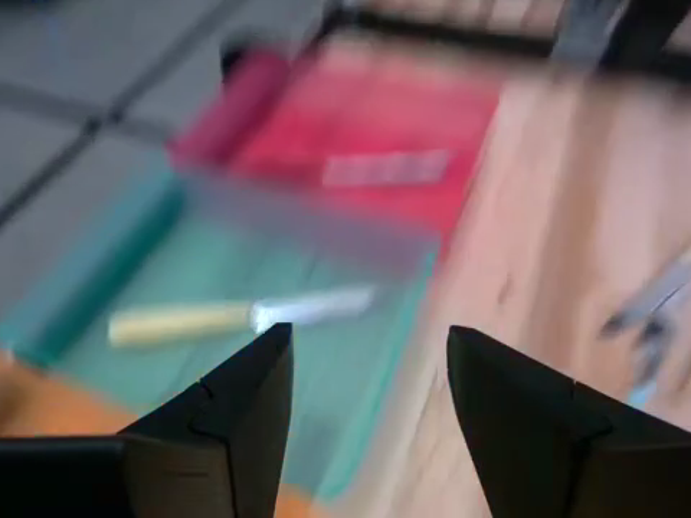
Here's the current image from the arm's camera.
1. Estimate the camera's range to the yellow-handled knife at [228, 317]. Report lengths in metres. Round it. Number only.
0.36
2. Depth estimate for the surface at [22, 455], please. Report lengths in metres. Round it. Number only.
0.03
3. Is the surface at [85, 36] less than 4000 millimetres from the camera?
Yes.
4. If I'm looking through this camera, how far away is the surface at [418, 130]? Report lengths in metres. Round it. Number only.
0.48
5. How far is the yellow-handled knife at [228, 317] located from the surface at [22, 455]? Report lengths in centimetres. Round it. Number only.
33
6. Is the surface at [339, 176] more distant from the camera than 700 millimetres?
No.
